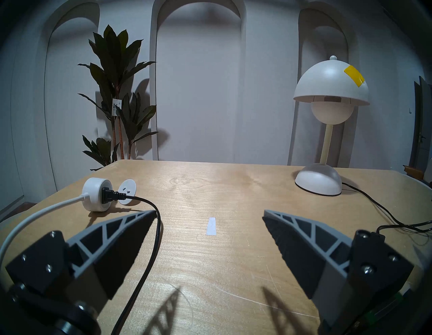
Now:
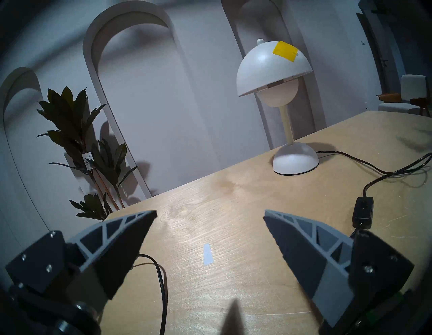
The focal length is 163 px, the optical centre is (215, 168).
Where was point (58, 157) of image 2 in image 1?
[89, 91]
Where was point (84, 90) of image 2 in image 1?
[140, 41]
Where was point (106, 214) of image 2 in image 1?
[110, 162]
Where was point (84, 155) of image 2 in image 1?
[114, 100]
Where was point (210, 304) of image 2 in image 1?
[203, 272]
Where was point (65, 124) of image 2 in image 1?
[110, 65]
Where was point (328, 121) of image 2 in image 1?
[352, 165]
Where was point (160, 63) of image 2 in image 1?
[219, 47]
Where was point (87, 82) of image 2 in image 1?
[145, 35]
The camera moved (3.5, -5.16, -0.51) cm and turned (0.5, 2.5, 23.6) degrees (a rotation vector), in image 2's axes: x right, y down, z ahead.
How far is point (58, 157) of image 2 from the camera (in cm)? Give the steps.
In image 1: (89, 91)
Lens distortion: too large to triangulate
Depth ≈ 129.6 cm
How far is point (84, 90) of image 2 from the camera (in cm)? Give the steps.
In image 1: (140, 41)
Lens distortion: too large to triangulate
Depth ≈ 100.7 cm
